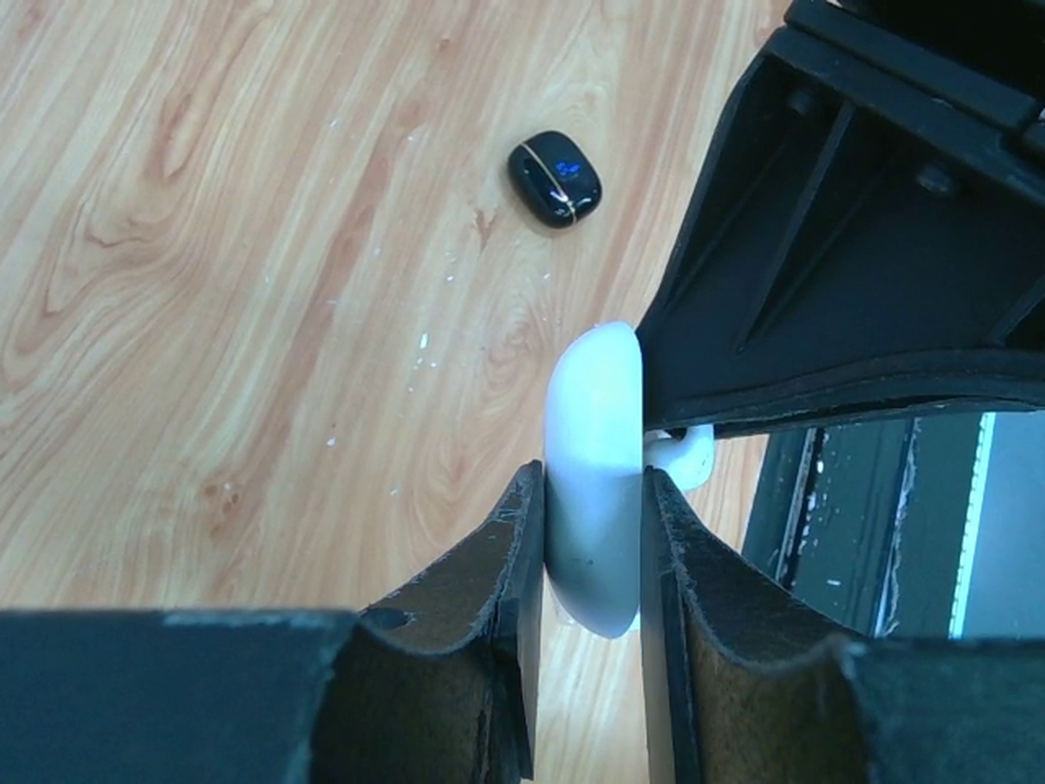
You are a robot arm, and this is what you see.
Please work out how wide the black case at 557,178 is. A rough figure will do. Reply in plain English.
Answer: My estimate is 43 millimeters.
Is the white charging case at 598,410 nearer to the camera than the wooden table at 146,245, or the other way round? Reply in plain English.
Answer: The white charging case is closest.
